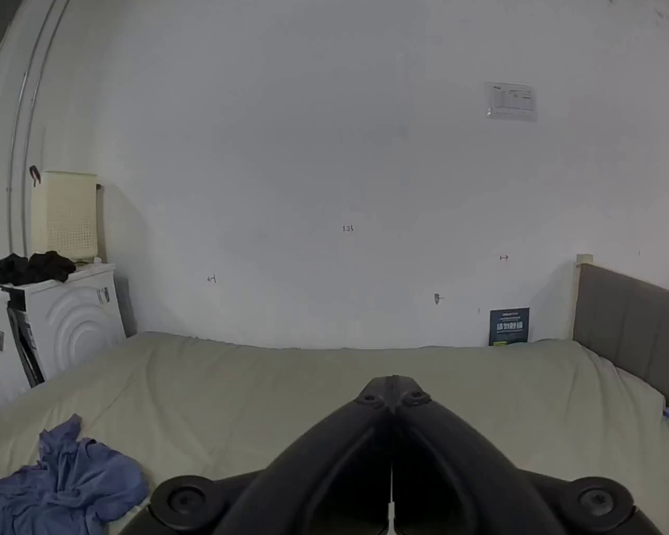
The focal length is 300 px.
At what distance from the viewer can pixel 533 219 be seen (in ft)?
3.190

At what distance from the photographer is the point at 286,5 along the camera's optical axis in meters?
1.034

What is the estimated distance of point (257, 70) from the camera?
1.117 metres

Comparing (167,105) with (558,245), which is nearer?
(558,245)

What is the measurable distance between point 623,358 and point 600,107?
1069mm

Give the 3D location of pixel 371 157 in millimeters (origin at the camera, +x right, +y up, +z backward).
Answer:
(133, 421, -1076)

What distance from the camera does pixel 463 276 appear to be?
3.530 ft

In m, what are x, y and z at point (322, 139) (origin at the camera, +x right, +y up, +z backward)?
(-0.061, 0.501, -1.105)

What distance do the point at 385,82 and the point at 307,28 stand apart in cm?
47.0

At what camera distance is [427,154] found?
3.370 ft

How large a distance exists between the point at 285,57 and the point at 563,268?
4.918ft

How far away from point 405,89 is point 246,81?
27.79 inches

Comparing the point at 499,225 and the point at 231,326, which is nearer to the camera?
the point at 499,225

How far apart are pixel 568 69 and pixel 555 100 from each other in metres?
0.197

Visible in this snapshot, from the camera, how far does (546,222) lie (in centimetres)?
96.0

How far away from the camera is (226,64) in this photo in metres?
1.146

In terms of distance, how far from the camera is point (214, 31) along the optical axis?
1136mm

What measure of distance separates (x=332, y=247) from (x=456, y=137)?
2.132 feet

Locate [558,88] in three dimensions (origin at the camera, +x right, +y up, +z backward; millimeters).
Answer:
(900, 761, -837)

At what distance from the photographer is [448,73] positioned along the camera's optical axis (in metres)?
0.946
